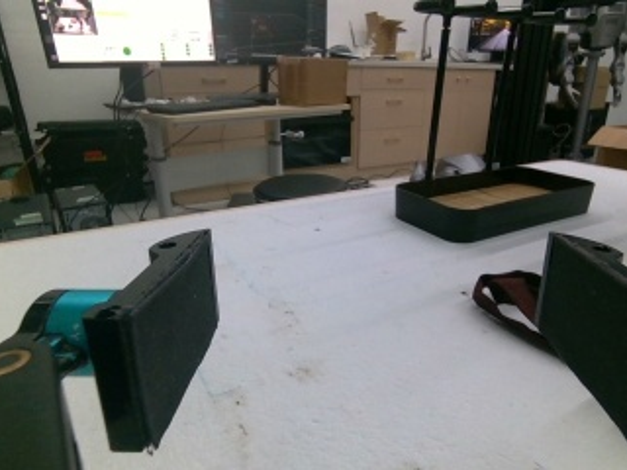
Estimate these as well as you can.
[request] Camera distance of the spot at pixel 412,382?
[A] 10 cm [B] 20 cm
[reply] [B] 20 cm
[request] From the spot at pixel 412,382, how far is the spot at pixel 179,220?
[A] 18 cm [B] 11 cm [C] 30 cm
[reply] [C] 30 cm
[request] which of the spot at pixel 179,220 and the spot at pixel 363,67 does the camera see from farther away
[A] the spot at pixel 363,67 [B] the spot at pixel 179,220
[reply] [A] the spot at pixel 363,67
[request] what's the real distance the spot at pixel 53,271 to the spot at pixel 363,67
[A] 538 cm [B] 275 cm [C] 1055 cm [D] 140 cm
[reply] [B] 275 cm
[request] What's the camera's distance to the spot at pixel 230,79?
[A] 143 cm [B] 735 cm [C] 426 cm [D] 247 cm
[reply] [D] 247 cm
